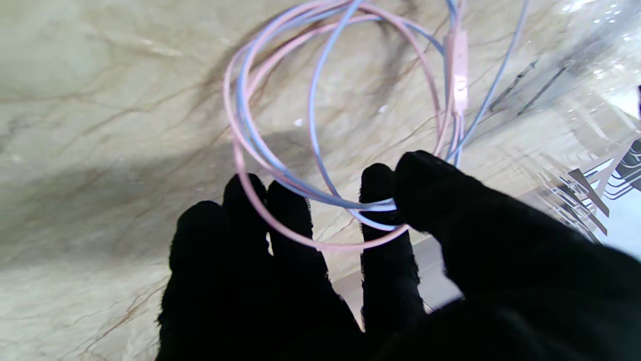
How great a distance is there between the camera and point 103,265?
0.493 ft

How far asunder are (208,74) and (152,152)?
0.133 feet

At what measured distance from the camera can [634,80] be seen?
1.011ft

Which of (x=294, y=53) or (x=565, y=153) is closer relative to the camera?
(x=294, y=53)

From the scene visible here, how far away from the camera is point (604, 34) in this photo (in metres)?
0.195

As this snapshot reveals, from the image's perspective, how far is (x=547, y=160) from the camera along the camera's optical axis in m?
0.420

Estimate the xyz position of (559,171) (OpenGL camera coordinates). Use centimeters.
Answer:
(48.1, 1.8, -54.5)

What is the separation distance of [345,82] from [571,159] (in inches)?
23.10

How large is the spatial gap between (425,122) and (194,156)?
0.142 metres

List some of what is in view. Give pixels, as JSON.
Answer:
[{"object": "coiled cable", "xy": [280, 165]}]

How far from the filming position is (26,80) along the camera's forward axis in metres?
0.074

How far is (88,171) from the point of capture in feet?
0.338

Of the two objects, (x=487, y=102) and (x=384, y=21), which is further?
(x=487, y=102)

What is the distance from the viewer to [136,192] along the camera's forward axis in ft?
0.397

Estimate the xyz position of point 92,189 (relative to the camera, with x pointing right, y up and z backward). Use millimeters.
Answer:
(-93, -4, -110)

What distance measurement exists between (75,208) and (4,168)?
0.029 meters

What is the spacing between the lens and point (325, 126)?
0.464ft

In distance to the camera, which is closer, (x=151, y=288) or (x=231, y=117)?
(x=231, y=117)
